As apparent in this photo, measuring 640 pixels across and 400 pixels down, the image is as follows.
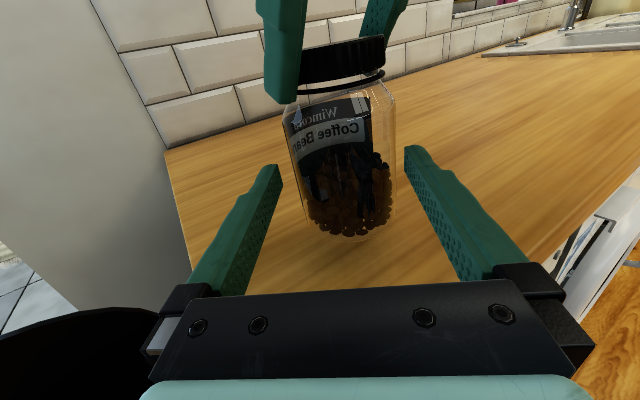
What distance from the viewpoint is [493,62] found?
32.42 inches

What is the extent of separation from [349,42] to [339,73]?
0.01 meters

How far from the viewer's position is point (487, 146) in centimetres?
34.0

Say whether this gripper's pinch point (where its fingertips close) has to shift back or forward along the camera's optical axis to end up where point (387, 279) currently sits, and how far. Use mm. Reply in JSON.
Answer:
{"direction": "forward", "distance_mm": 23}

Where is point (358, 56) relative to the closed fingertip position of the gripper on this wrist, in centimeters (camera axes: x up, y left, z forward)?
(4.7, -0.5, -4.4)

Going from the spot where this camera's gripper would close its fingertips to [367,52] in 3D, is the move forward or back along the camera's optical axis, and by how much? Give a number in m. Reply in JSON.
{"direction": "back", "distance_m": 0.043}

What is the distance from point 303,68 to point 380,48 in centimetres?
4.2

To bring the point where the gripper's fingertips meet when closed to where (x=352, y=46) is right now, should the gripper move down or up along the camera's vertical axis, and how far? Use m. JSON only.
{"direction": "up", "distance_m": 0.051}

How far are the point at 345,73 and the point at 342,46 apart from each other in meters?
0.01

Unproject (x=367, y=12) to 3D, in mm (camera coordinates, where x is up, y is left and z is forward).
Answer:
(111, -28, 149)

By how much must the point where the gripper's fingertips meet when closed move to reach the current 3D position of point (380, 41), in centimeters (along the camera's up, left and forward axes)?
(5.9, -1.8, -3.7)

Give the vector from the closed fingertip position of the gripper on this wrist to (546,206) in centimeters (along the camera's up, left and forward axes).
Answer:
(-2.8, -18.9, 5.9)

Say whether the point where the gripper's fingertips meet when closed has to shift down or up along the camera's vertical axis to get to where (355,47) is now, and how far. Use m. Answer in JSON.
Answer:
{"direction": "up", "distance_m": 0.051}

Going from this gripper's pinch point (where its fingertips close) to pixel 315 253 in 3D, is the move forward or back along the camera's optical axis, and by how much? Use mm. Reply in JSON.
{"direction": "forward", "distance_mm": 58}

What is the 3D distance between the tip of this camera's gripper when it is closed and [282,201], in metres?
0.16

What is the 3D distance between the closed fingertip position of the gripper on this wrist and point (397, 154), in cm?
22.7

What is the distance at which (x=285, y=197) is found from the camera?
316 millimetres

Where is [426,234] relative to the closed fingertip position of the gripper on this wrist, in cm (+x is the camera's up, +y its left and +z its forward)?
(-5.2, -8.0, 5.5)

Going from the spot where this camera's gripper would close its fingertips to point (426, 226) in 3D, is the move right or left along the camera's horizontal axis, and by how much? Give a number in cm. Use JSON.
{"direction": "right", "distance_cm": 8.4}

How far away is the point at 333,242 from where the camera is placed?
233mm
